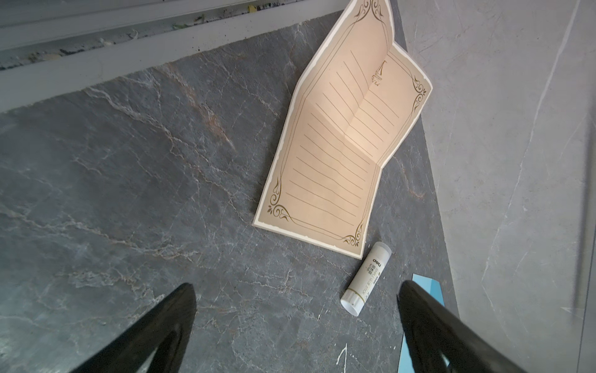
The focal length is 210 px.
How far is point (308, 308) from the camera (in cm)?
23.1
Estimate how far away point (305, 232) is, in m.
0.225
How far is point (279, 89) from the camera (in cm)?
20.4
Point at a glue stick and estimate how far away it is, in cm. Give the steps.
Pixel: (358, 290)
Opposite edges: (347, 310), (384, 243)
Apparent size = sqrt((384 - 347)^2 + (310 - 243)^2) = 77 px
Physical size ≈ 9.9 cm
Distance from the camera = focal length * physical size / apparent size = 210 * 9.9 / 77 = 27.0 cm
